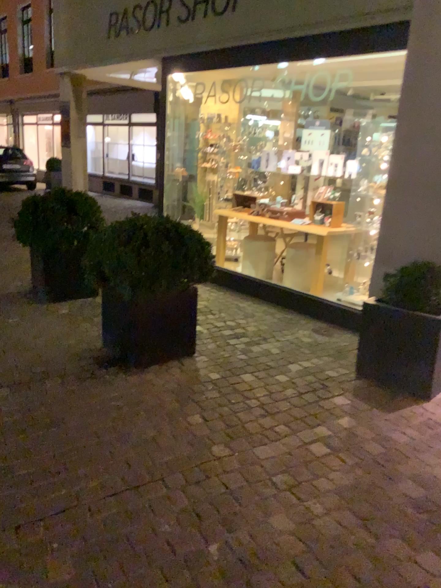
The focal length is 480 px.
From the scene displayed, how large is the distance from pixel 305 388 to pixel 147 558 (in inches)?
62.6

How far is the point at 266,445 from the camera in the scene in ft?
7.97

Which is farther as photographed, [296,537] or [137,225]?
[137,225]

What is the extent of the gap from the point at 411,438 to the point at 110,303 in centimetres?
193

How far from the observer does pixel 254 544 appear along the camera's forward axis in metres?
1.80

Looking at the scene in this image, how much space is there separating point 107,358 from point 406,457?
1.92 metres

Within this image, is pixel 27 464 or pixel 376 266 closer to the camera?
pixel 27 464

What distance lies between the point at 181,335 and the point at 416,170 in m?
2.05

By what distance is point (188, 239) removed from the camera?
3.16 meters

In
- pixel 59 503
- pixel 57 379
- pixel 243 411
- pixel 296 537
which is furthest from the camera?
pixel 57 379

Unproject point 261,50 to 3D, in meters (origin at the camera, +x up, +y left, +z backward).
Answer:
(2.13, -0.38, -4.36)

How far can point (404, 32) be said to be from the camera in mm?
3453

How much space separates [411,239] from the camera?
3.54 meters

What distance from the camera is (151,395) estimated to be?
2.90m

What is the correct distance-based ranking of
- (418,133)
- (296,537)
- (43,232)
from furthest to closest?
(43,232), (418,133), (296,537)

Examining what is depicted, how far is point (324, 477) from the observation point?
2.19 m

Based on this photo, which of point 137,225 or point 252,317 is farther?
point 252,317

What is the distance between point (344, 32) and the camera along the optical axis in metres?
3.78

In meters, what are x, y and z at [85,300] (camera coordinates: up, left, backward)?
(-0.13, 1.29, -4.63)

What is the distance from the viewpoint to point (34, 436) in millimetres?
2418

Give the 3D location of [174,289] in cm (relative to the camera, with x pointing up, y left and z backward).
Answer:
(-1, 29, -311)

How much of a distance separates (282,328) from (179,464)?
6.82 feet

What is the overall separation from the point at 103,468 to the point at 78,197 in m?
2.91
